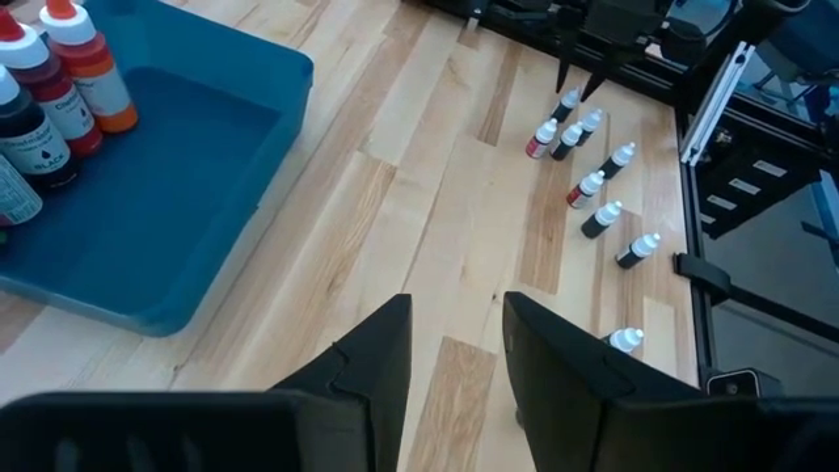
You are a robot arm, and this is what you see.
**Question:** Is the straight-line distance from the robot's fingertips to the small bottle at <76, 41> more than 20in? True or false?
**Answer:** false

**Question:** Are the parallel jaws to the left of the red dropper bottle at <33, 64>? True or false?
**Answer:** false

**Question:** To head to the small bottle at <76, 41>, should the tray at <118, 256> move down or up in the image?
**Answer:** up

